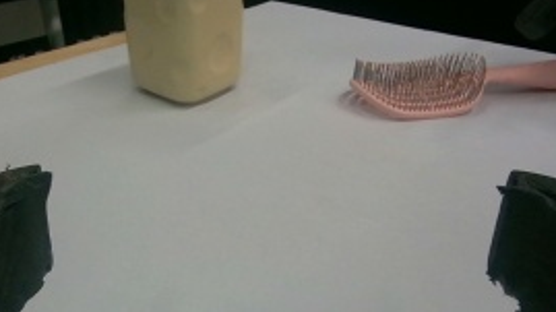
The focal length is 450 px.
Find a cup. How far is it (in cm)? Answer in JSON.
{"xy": [184, 21], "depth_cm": 34.4}
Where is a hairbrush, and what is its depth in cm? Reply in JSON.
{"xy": [420, 83], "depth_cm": 39.8}
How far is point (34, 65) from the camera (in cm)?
52.6
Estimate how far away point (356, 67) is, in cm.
40.3
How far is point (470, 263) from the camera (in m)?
0.23
